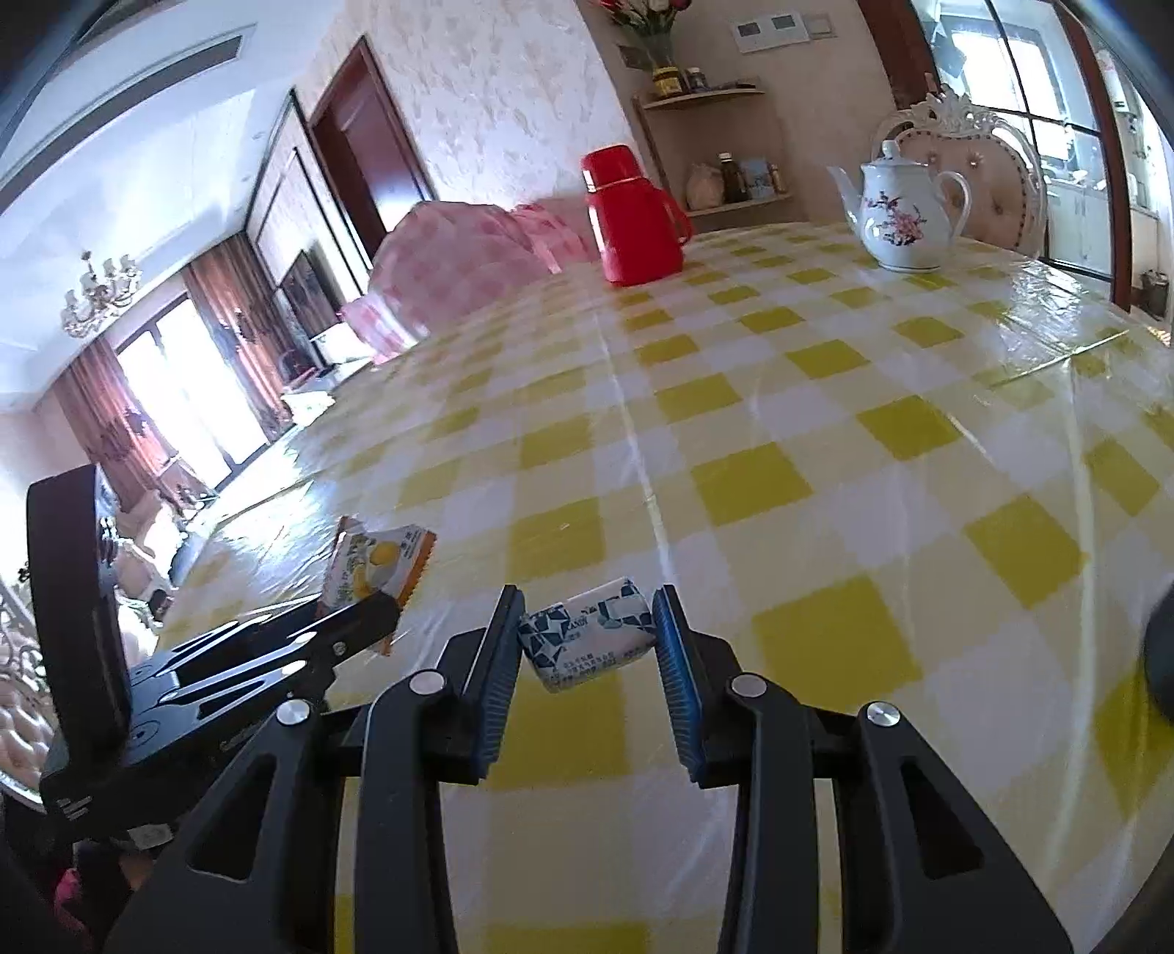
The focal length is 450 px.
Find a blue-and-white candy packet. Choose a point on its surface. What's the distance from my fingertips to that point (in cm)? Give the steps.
Where the fingertips would meet: pixel (592, 612), depth ≈ 12.9 cm
Blue-and-white candy packet: pixel (587, 630), depth ≈ 10.8 cm
Ahead = object depth − fingertip depth = 10.8 − 12.9 = -2.1 cm
Right of the fingertips ≈ -0.2 cm
Down from the fingertips ≈ -0.1 cm
Straight-line distance = √(ahead² + right² + down²) = √((-2.1)² + (-0.2)² + (-0.1)²) = 2.1 cm
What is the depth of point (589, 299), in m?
0.68
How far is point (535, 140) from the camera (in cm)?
115.0
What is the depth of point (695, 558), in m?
0.21
